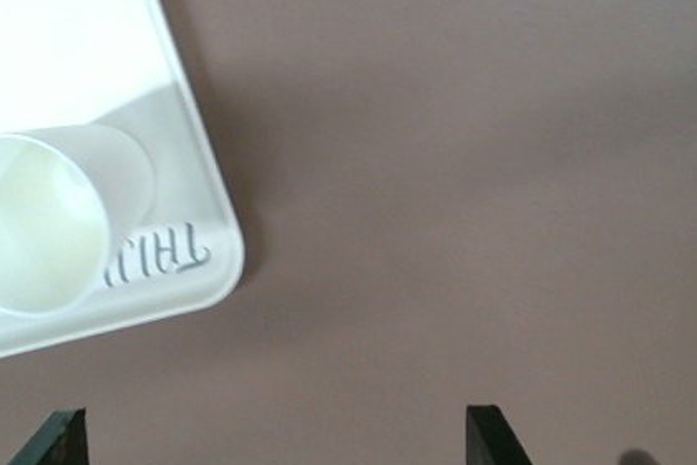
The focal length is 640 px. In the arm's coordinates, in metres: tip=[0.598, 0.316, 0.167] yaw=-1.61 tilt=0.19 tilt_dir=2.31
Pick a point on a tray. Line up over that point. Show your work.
Tray: at (4, 14)
Going straight down, the gripper lands at: (340, 217)
Gap right in the image ≈ -0.167 m
Gap up in the image ≈ 0.104 m
Image right, in the arm's axes = (cos(yaw), sin(yaw)) = (cos(-1.61), sin(-1.61)) = (-0.039, -0.999)
Image up, in the arm's axes = (-sin(yaw), cos(yaw)) = (0.999, -0.039)
Move = gap right * image right + gap up * image up = -0.167 * (-0.039, -0.999) + 0.104 * (0.999, -0.039) = (0.110, 0.163) m
New position = tip + move = (0.598, 0.316) + (0.110, 0.163) = (0.708, 0.479) m
Distance to move = sqrt(0.110^2 + 0.163^2) = 0.197 m
Already lined up (within 0.02 m)? 0.197 >= 0.02, so no
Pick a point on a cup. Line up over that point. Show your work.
Cup: at (34, 210)
Going straight down, the gripper lands at: (340, 217)
Gap right in the image ≈ -0.163 m
Gap up in the image ≈ 0.002 m
Image right, in the arm's axes = (cos(yaw), sin(yaw)) = (cos(-1.61), sin(-1.61)) = (-0.039, -0.999)
Image up, in the arm's axes = (-sin(yaw), cos(yaw)) = (0.999, -0.039)
Move = gap right * image right + gap up * image up = -0.163 * (-0.039, -0.999) + 0.002 * (0.999, -0.039) = (0.008, 0.163) m
New position = tip + move = (0.598, 0.316) + (0.008, 0.163) = (0.606, 0.479) m
Distance to move = sqrt(0.008^2 + 0.163^2) = 0.163 m
Already lined up (within 0.02 m)? 0.163 >= 0.02, so no
